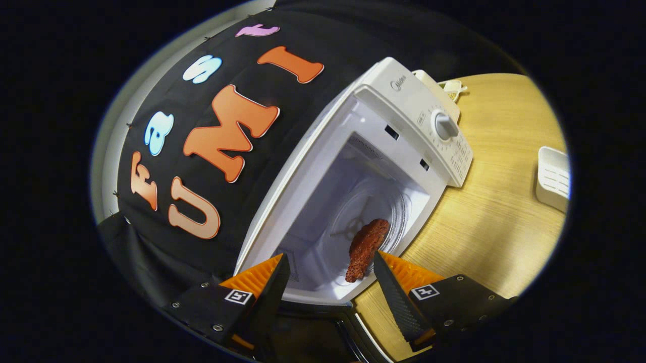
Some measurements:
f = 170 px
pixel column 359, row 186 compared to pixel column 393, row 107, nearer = pixel column 393, row 107
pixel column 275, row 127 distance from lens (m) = 0.52
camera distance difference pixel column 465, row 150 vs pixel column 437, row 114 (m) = 0.03
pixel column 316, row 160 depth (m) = 0.15
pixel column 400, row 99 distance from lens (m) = 0.14
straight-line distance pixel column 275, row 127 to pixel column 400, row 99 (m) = 0.48
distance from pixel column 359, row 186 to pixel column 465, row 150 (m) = 0.28
